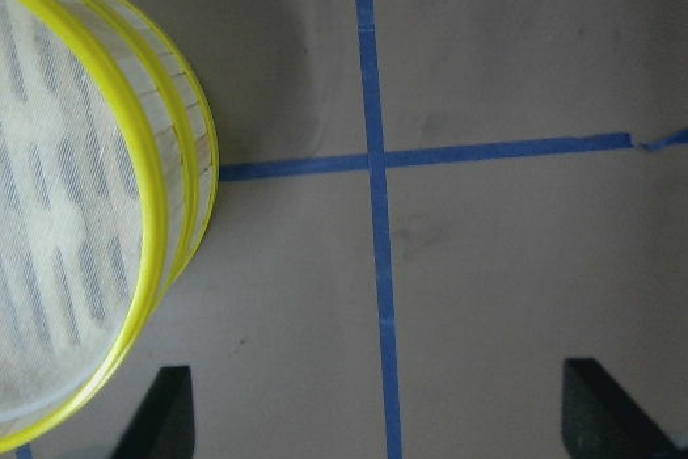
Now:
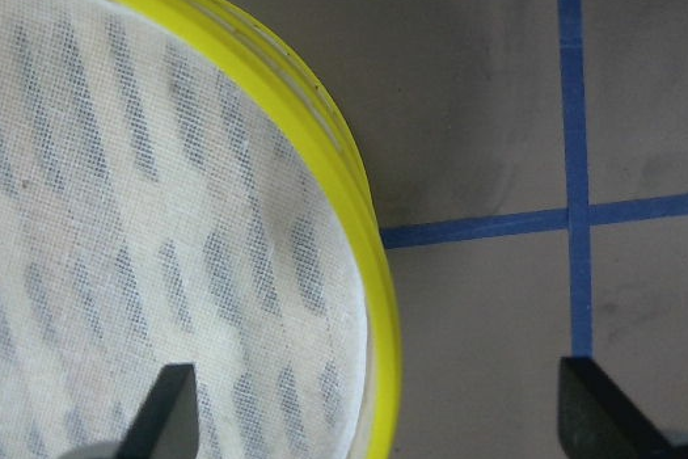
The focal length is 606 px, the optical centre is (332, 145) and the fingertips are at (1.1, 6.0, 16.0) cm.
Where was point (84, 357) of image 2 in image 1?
out of view
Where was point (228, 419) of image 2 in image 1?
[74, 271]
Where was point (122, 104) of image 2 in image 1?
[3, 49]
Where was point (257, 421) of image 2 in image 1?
[94, 274]
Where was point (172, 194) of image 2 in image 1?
[36, 111]
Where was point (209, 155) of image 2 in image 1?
[60, 85]
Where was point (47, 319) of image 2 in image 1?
out of view
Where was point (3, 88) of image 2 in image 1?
out of view
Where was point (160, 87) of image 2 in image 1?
[28, 38]
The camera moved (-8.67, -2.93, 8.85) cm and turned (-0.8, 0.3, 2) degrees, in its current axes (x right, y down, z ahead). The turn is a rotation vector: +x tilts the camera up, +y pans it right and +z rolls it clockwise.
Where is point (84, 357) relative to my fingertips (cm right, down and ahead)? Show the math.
Match in image 1: out of view, so can't triangulate
Depth by eye ~ 19.0 cm
Right of the camera = (x - centre x) * depth / focal length = (84 - 332) * 19.0 / 606 = -7.8 cm
Down from the camera = (y - centre y) * depth / focal length = (357 - 145) * 19.0 / 606 = 6.6 cm
From the fingertips = (right, down, depth) - fingertips = (-7.8, 6.6, 19.0) - (1.1, 6.0, 16.0) = (-8.9, 0.6, 3.0) cm
Between the fingers? no
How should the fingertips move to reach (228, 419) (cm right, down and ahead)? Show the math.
Match in image 1: (74, 271)
Lens distortion: small
With the camera's turn undone = (74, 271) rotated by (0.8, -0.3, -2) degrees = (75, 271)
Shift in x = 75 - 228 = -153 px
Pixels from centre = 75 - 332 = -257 px
Depth = (focal length * move right - pixels from centre * move ahead) / shift = (606 * (-8.67) - (-257) * 8.85) / (-153) = (-5254.02 - (-2274.45)) / (-153) = -2979.57 / (-153) = 19.5 cm
Right of the camera = (x - centre x) * depth / focal length = (228 - 332) * 19.5 / 606 = -3.3 cm
Down from the camera = (y - centre y) * depth / focal length = (419 - 145) * 19.5 / 606 = 8.8 cm
From the fingertips = (right, down, depth) - fingertips = (-3.3, 8.8, 19.5) - (1.1, 6.0, 16.0) = (-4.4, 2.8, 3.5) cm
Between the fingers? no
